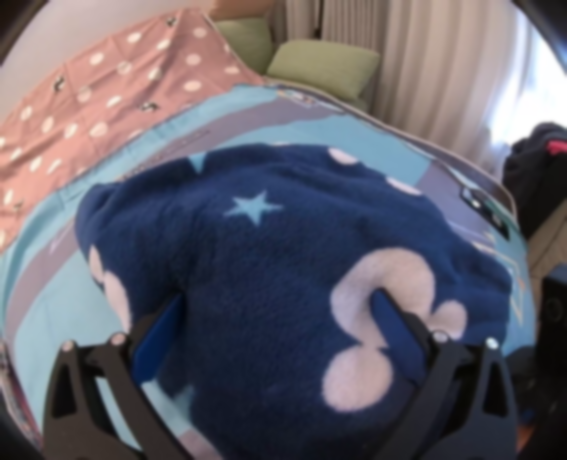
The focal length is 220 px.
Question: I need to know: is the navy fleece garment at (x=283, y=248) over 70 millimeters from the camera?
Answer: yes

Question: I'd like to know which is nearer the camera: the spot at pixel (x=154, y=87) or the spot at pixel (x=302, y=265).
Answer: the spot at pixel (x=302, y=265)

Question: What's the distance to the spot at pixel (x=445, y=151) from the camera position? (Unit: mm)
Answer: 487 millimeters

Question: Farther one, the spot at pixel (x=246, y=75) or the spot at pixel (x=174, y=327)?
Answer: the spot at pixel (x=246, y=75)

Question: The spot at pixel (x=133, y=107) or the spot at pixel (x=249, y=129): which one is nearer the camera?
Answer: the spot at pixel (x=249, y=129)

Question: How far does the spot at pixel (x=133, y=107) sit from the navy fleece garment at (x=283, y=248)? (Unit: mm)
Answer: 792 millimeters

